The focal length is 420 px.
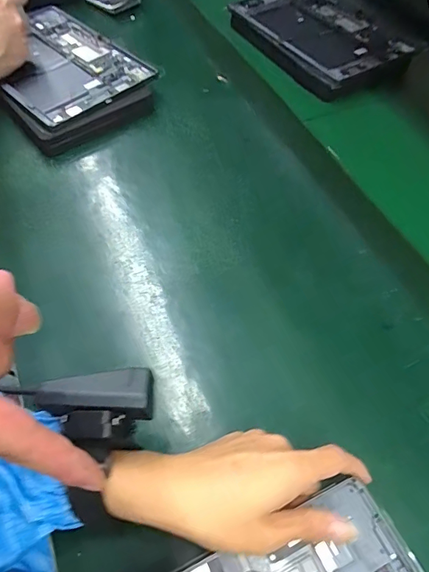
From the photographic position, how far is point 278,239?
0.428 metres

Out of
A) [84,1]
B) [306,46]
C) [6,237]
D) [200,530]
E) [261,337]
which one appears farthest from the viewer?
[84,1]

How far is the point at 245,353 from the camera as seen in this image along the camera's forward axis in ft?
1.175

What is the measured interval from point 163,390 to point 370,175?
0.370 m

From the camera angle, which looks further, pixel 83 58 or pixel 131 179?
pixel 83 58

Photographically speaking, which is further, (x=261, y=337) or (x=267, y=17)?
(x=267, y=17)

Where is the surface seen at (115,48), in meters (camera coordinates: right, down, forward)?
(-0.136, -0.325, 0.586)

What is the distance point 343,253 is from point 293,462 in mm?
234

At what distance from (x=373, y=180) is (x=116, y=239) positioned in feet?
1.047

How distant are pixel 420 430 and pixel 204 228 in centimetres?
26.4

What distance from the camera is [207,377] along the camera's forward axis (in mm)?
346

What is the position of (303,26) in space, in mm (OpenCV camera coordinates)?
(134, -391, 657)

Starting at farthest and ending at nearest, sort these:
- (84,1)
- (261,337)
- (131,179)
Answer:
(84,1) > (131,179) > (261,337)

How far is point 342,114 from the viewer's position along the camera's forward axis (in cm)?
55.3

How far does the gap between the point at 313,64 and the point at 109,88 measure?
0.274 meters

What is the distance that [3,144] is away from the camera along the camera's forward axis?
505mm

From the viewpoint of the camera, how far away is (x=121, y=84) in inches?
21.29

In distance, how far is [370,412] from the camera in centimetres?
32.7

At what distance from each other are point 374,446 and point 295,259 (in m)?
0.183

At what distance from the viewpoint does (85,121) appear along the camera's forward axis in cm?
50.7

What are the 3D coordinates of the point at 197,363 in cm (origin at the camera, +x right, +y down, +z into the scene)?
(-1.4, 6.6, 35.4)

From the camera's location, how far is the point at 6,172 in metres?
0.480

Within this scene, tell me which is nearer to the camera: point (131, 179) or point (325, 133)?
point (131, 179)
